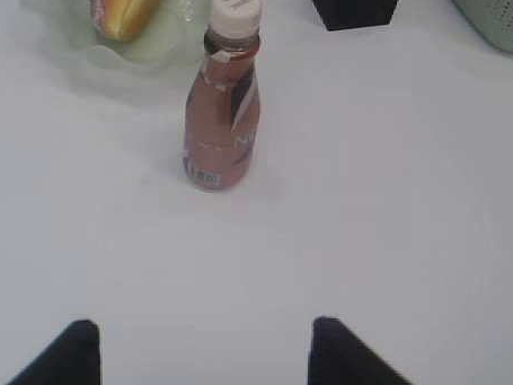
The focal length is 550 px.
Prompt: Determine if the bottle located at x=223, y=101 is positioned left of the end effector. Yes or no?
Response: no

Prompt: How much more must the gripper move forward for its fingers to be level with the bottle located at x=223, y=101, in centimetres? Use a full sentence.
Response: For the fingertips to be even with the bottle located at x=223, y=101, the arm must advance 27.7 centimetres.

